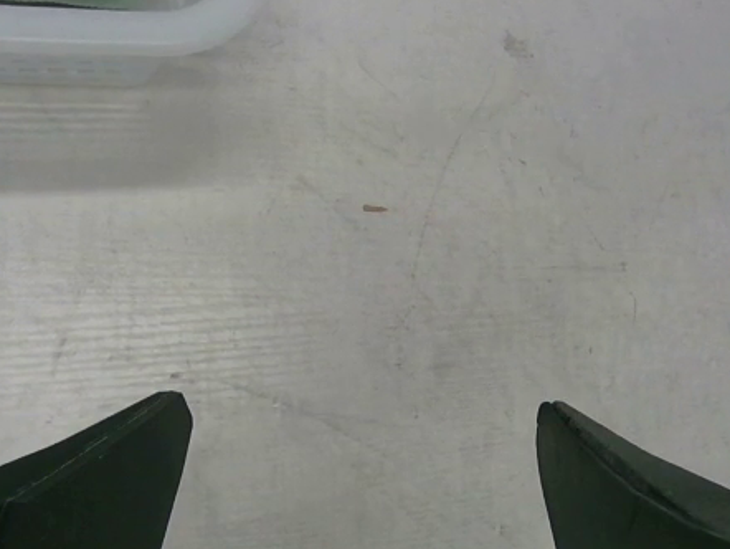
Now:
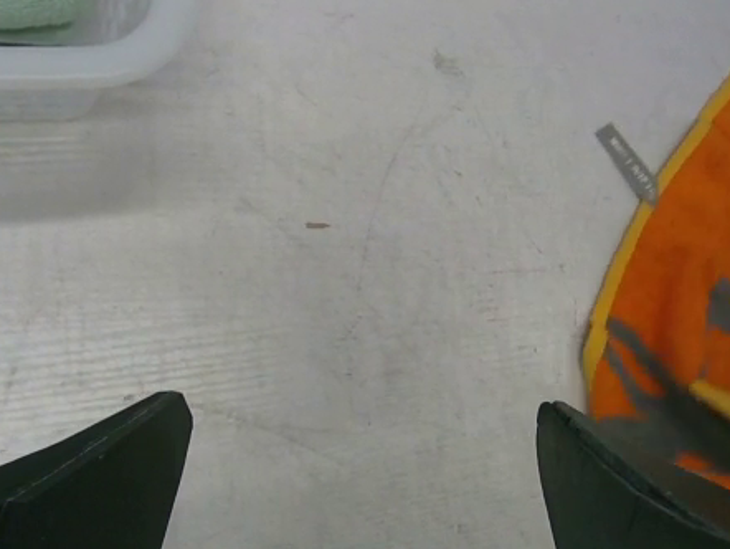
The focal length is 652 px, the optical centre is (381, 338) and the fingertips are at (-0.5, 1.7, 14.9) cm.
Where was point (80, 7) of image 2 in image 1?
out of view
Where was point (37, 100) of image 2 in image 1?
[99, 65]
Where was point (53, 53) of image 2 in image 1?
[118, 18]
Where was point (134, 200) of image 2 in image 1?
[191, 174]
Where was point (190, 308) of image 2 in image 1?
[241, 288]
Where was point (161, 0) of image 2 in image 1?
out of view
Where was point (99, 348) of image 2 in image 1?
[149, 323]
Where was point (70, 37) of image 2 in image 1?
[135, 1]
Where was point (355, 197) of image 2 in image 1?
[414, 181]
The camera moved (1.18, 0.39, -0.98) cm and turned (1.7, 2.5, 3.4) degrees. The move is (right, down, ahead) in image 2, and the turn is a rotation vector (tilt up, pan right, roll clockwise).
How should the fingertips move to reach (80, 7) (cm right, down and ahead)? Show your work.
In image 1: out of view, so can't triangulate
Estimated depth ≈ 26.2 cm
Right of the camera ≈ -12.3 cm
Down from the camera ≈ -13.5 cm
From the fingertips = (right, down, depth) − fingertips = (-12.3, -13.5, 26.2) − (-0.5, 1.7, 14.9) = (-11.8, -15.2, 11.3) cm
Would closing now pinch that exact spot? no
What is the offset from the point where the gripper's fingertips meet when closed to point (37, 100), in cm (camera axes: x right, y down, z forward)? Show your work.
In image 1: (99, 65)
Lens distortion: small
Without the rotation = (99, 65) rotated by (-1.7, -2.5, -3.4) degrees = (53, 100)
Disparity in x = 53 − 37 = 16 px
Pixels from centre = 53 − 381 = -328 px
Depth = (focal length × move right − pixels from centre × move ahead) / disparity = (652 × 1.18 − (-328) × (-0.98)) / 16 = (769.36 − 321.44) / 16 = 447.92 / 16 = 28.0 cm
Right of the camera ≈ -15.0 cm
Down from the camera ≈ -10.4 cm
From the fingertips = (right, down, depth) − fingertips = (-15.0, -10.4, 28.0) − (-0.5, 1.7, 14.9) = (-14.5, -12.1, 13.1) cm
Would closing now pinch that exact spot? no
